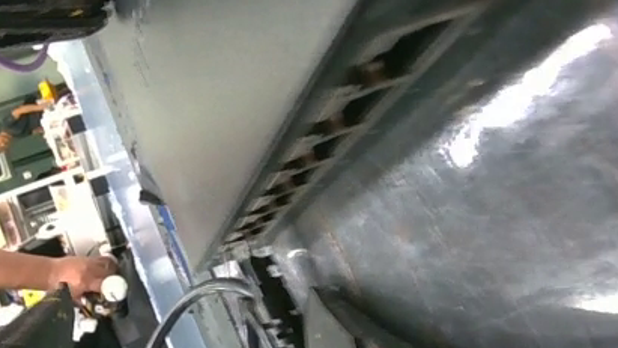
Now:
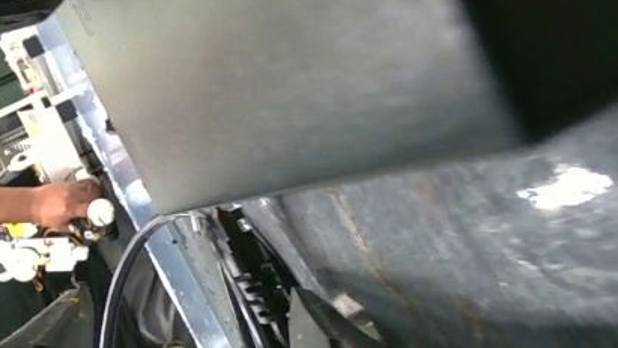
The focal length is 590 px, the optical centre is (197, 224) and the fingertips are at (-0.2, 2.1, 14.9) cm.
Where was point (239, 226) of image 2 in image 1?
[270, 273]
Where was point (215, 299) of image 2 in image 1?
out of view
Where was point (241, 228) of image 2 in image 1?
[272, 274]
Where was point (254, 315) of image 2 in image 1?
out of view
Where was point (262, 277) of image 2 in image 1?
[293, 323]
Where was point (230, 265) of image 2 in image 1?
[260, 312]
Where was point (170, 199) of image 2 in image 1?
[204, 235]
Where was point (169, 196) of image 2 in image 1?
[203, 233]
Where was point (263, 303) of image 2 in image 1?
out of view
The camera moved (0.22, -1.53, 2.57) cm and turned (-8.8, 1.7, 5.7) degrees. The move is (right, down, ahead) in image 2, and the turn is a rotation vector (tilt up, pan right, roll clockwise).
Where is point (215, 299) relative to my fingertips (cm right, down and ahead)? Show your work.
In image 1: out of view, so can't triangulate
Depth by eye: about 34.1 cm
Right of the camera = (x - centre x) * depth / focal length = (215 - 197) * 34.1 / 590 = 1.0 cm
Down from the camera = (y - centre y) * depth / focal length = (299 - 224) * 34.1 / 590 = 4.3 cm
Offset = (right, down, depth) - fingertips = (1.0, 4.3, 34.1) - (-0.2, 2.1, 14.9) = (1.2, 2.2, 19.2) cm
Between the fingers? no
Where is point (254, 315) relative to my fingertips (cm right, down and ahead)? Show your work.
In image 1: out of view, so can't triangulate
Depth by eye: about 16.1 cm
Right of the camera = (x - centre x) * depth / focal length = (254 - 197) * 16.1 / 590 = 1.6 cm
Down from the camera = (y - centre y) * depth / focal length = (315 - 224) * 16.1 / 590 = 2.5 cm
Offset = (right, down, depth) - fingertips = (1.6, 2.5, 16.1) - (-0.2, 2.1, 14.9) = (1.8, 0.4, 1.2) cm
Between the fingers? maybe
